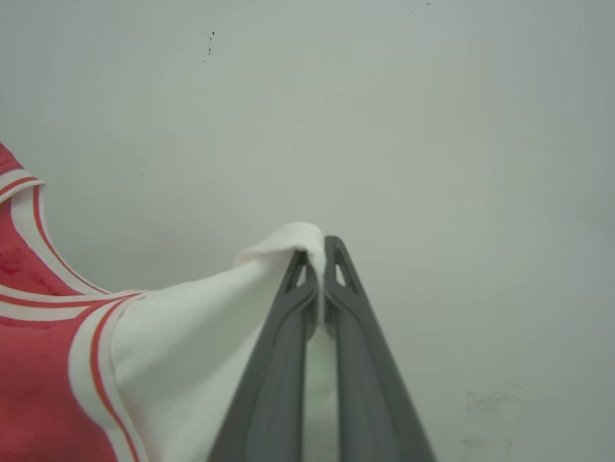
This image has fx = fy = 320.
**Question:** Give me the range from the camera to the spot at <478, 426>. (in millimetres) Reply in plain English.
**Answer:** Along the camera's viewing axis, the spot at <478, 426> is 527 mm out.

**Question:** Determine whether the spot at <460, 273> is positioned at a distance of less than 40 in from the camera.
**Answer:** Yes.

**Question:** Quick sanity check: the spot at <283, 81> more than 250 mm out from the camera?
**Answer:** Yes.

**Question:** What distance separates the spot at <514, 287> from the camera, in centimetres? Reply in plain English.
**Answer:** In camera coordinates, the spot at <514, 287> has a depth of 45.6 cm.

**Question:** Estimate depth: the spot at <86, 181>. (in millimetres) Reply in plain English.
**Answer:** From where the picture was taken, the spot at <86, 181> is about 629 mm away.

